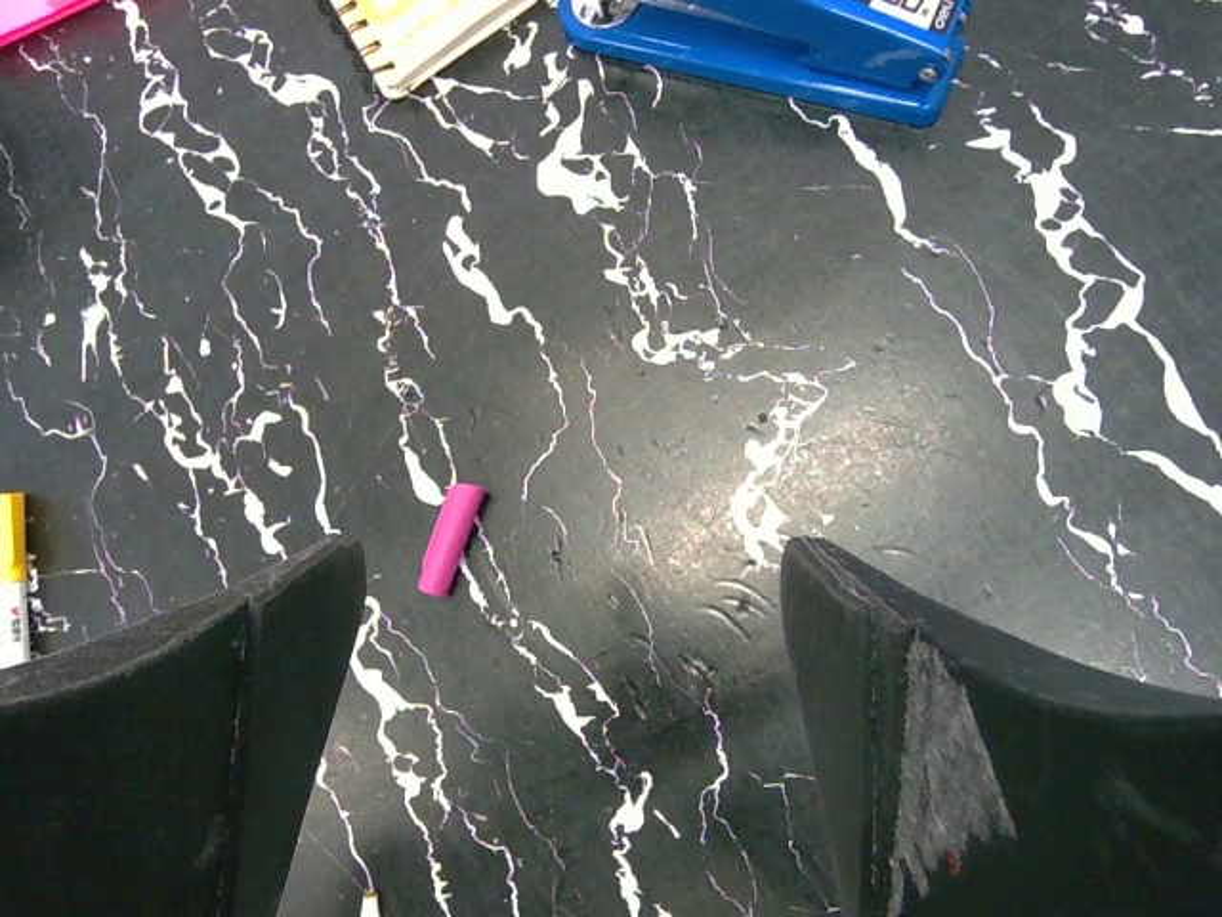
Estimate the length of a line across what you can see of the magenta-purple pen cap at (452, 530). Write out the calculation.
True size ≈ 4.2 cm
Edge pixels: (428, 595), (470, 484)
Size in the image = √((470 − 428)² + (595 − 484)²) = 119 px
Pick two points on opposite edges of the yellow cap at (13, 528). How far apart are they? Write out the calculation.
True size ≈ 3.8 cm
Edge pixels: (13, 493), (13, 581)
Size in the image = 581 − 493 = 88 px
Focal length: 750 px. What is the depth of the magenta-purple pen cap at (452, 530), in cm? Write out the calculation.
Distance from the camera = focal length × true size ÷ size in the image = 750 × 4.2 ÷ 119 = 26.5 cm
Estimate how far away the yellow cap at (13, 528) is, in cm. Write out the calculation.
Distance from the camera = focal length × true size ÷ size in the image = 750 × 3.8 ÷ 88 = 32.4 cm
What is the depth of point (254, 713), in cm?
9.9
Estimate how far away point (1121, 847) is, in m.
0.058
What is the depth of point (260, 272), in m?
0.318
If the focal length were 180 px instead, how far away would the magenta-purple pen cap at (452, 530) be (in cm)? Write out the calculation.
Distance from the camera = focal length × true size ÷ size in the image = 180 × 4.2 ÷ 119 = 6.4 cm
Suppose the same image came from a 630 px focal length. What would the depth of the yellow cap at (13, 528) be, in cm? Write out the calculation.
Distance from the camera = focal length × true size ÷ size in the image = 630 × 3.8 ÷ 88 = 27.2 cm
